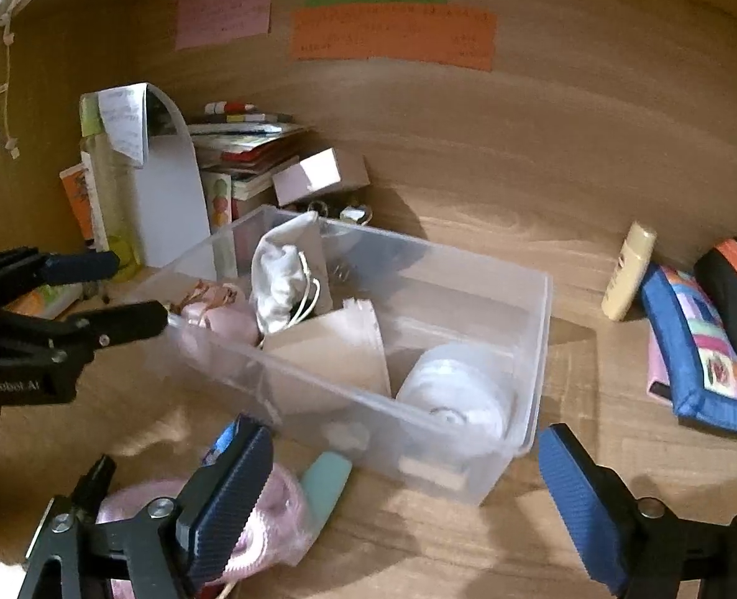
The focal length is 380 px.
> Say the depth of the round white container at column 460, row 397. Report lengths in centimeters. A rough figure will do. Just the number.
19
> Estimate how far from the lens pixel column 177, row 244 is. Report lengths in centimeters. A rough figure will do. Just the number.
38
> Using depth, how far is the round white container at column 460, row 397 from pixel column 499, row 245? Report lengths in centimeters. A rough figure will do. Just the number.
25
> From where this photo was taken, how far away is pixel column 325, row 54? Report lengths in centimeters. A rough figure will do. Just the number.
34
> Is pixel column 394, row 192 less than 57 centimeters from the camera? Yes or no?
yes
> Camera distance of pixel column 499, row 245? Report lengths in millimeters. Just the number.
392
